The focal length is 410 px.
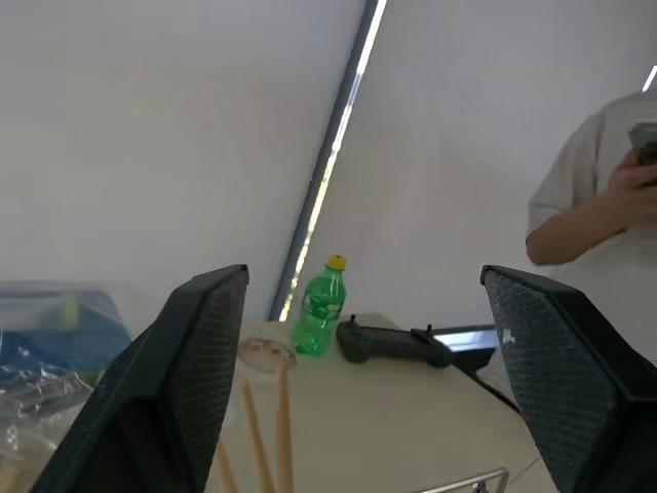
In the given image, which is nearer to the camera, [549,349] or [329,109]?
[549,349]

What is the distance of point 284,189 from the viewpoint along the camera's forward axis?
916 mm

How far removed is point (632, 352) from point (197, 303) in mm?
73

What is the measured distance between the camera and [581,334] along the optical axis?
0.067m

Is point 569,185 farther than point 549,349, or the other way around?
point 569,185

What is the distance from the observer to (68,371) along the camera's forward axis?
351 millimetres

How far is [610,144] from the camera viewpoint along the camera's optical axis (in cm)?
74.4

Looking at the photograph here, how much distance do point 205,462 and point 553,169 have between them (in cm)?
90.4

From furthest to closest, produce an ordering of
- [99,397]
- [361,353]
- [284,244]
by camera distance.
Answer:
1. [284,244]
2. [361,353]
3. [99,397]

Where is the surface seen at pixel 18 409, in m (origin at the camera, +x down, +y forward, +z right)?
(0.125, 0.311, -0.240)

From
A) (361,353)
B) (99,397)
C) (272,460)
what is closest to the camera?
(99,397)

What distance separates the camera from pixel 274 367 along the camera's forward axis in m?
0.588

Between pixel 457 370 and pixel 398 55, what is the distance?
2.274 feet

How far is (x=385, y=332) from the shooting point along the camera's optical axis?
77.4cm

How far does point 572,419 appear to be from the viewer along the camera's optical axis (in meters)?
0.069

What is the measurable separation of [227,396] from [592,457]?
0.070 meters

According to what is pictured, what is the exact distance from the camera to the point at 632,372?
6.0cm

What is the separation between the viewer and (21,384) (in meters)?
0.320

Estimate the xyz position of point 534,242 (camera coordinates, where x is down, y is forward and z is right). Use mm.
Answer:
(-10, 816, 416)

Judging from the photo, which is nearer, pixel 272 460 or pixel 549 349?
pixel 549 349

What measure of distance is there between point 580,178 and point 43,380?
0.885m

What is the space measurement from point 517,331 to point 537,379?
12 millimetres

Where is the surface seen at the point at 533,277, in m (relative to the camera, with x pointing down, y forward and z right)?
(0.007, 0.088, 0.045)
